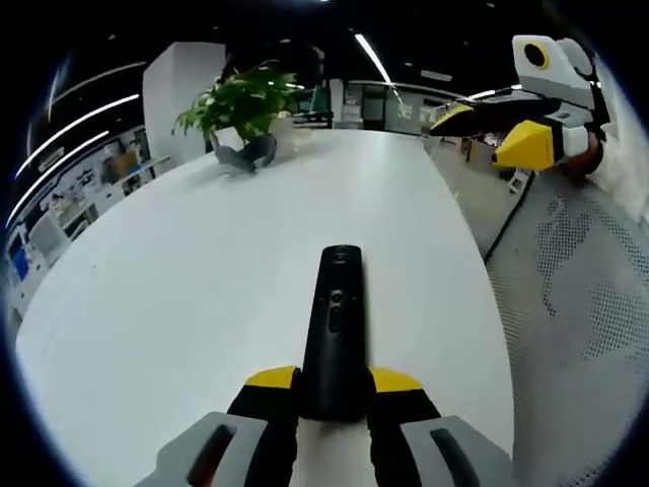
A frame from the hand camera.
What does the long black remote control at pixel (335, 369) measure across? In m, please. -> approximately 0.035 m
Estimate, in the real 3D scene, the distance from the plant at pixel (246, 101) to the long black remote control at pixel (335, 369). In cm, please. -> approximately 59.5 cm
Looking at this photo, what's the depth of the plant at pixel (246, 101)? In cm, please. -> approximately 40.1 cm
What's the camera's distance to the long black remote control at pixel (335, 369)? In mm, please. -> approximately 103 mm
